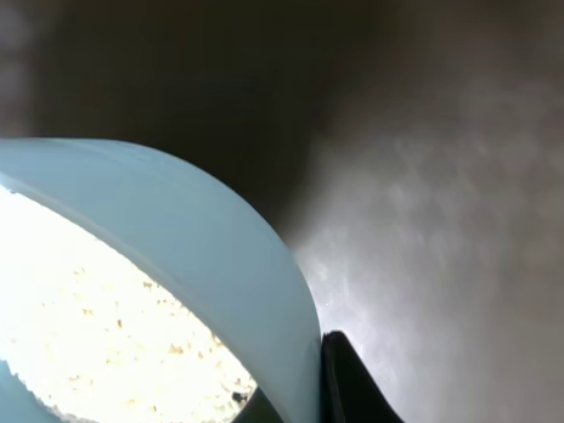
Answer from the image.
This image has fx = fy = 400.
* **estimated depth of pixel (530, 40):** 4.5in.
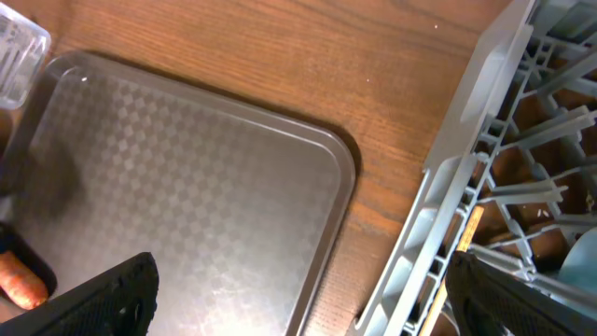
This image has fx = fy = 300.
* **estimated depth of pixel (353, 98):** 12.3in.
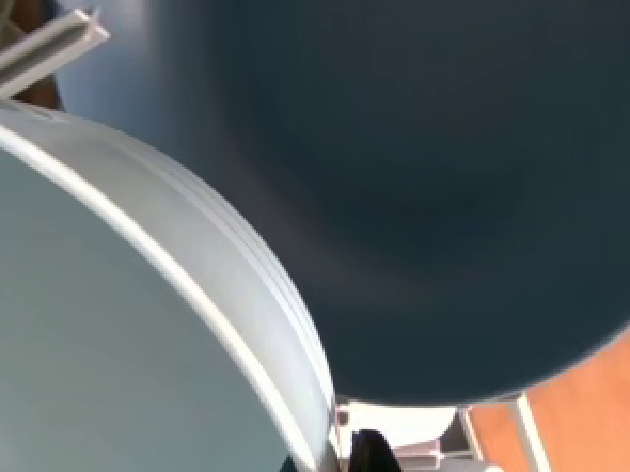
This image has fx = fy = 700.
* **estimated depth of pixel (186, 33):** 9.0in.
